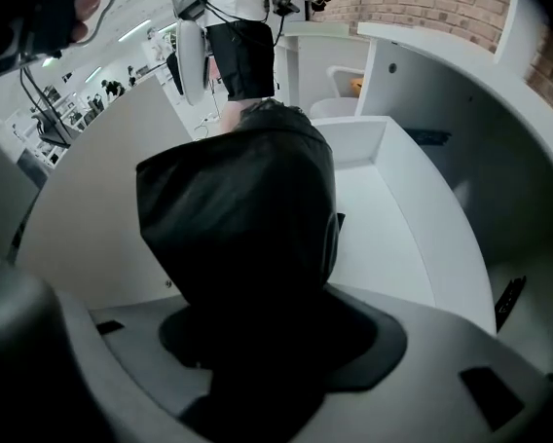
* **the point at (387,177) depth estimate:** 19 centimeters
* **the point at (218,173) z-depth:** 7 centimeters
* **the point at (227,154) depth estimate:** 7 centimeters
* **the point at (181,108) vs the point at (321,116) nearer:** The point at (321,116)
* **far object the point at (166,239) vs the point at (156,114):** The point at (156,114)
